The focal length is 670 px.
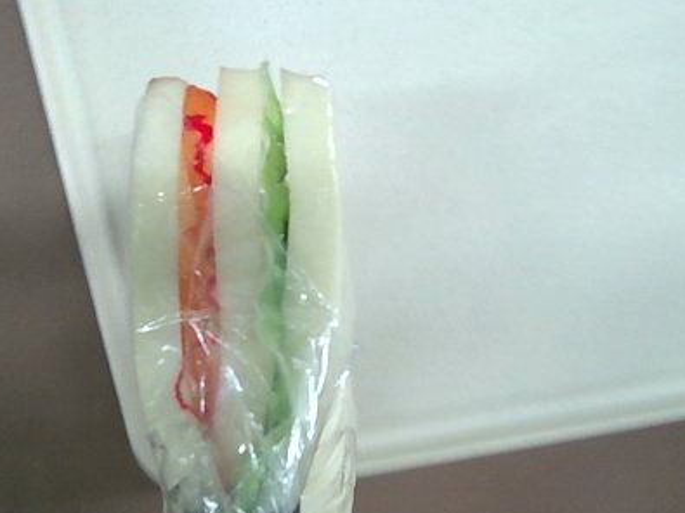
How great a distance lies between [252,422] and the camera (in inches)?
4.95

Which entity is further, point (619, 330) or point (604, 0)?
point (619, 330)

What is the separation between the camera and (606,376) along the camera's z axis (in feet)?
1.02

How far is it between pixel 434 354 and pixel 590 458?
97mm

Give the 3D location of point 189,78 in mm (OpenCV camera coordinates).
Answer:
(-59, -68, 260)

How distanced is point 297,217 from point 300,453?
0.05m

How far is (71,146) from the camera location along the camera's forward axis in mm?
262

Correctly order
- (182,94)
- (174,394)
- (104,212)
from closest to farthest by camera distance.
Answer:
(174,394)
(182,94)
(104,212)

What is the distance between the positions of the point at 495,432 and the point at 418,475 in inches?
1.62

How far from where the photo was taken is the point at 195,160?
143 mm

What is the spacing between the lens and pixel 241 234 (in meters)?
0.14

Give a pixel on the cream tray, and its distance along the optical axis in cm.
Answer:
[609,120], 28.1 cm

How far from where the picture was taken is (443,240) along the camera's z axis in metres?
0.29

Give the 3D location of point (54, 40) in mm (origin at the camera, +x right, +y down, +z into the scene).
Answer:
(-107, -80, 253)

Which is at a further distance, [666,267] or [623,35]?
[666,267]

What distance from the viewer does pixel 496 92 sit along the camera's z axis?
0.27 meters

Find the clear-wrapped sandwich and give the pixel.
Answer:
(236, 311)

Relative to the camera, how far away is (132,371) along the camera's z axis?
0.28 meters

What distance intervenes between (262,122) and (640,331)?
0.23 metres
